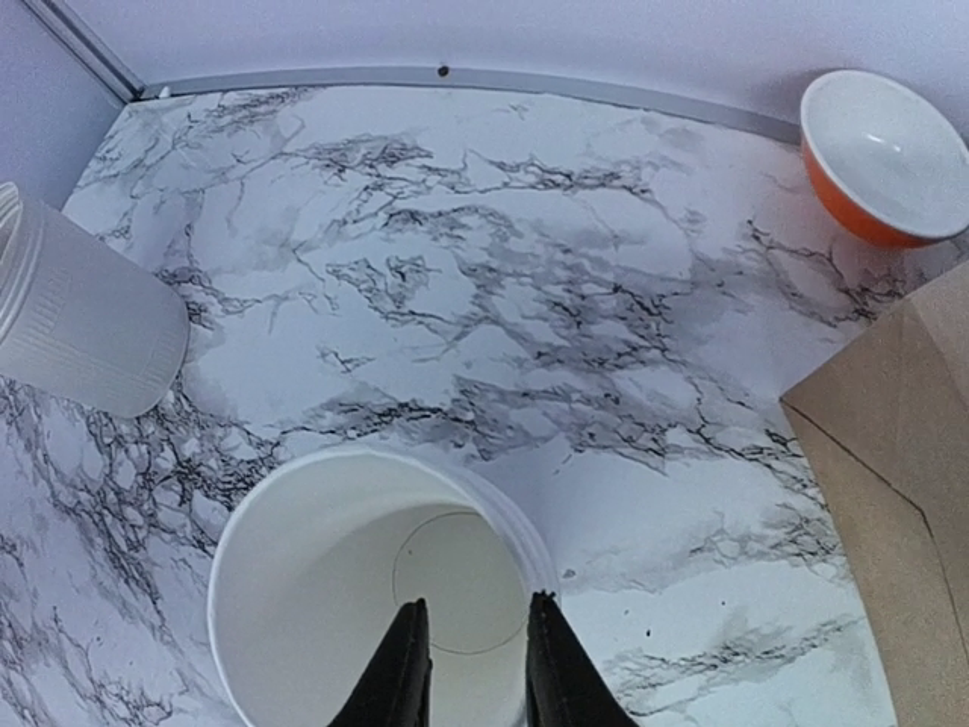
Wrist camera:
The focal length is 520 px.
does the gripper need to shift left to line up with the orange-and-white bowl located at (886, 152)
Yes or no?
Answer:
No
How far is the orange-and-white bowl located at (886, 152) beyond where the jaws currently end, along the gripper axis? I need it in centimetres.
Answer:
20.0 cm forward.
